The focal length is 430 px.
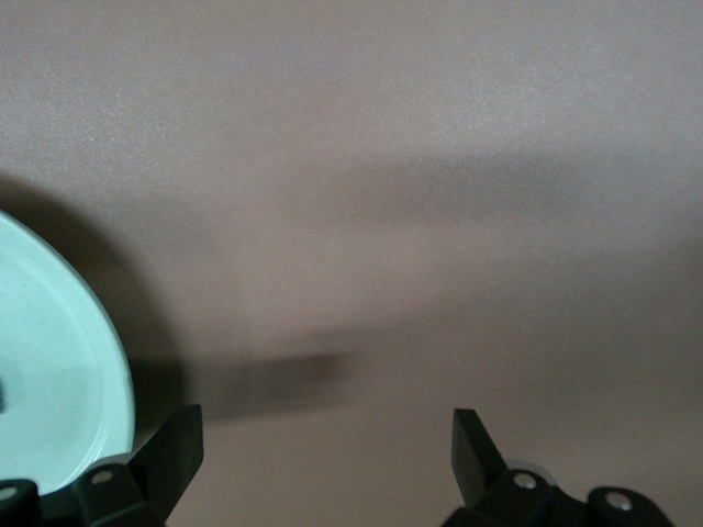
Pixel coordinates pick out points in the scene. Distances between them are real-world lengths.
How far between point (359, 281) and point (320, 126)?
74 millimetres

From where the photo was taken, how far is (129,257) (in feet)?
0.631

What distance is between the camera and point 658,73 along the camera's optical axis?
20.1 centimetres

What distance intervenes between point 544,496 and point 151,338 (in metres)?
0.176

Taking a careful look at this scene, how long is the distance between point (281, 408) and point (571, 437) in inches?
6.59

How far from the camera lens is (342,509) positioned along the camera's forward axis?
23.8cm

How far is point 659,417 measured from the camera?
0.249 meters

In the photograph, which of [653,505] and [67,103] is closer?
[653,505]

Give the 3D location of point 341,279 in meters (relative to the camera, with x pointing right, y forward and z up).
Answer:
(-0.007, 0.207, -0.005)

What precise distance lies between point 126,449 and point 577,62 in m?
0.266

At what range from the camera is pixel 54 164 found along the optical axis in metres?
0.180

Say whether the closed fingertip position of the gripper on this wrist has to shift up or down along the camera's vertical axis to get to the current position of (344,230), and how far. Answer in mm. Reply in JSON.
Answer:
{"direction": "up", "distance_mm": 80}

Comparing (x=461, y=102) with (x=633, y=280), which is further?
(x=633, y=280)

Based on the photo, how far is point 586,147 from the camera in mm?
205

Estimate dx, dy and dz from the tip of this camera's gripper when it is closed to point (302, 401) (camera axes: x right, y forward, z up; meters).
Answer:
(-0.017, 0.055, -0.006)

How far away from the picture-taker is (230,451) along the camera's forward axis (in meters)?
0.221

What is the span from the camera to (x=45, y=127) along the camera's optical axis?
0.177 m

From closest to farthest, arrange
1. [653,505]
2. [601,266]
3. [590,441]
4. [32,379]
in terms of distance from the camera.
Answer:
[653,505]
[32,379]
[601,266]
[590,441]

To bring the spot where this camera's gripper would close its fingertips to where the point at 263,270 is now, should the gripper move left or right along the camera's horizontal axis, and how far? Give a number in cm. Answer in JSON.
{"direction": "left", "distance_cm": 3.3}

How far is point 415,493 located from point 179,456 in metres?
0.158

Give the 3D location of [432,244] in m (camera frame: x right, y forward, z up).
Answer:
(0.038, 0.208, 0.012)

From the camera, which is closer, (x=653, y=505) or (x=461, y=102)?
(x=653, y=505)

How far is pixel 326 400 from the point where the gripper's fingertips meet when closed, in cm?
5.7

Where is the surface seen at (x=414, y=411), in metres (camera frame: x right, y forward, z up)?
(0.032, 0.229, -0.077)

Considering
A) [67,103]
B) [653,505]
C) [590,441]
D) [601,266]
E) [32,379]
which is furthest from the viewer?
[590,441]

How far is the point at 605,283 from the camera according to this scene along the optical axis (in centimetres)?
22.4

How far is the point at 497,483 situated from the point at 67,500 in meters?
0.104
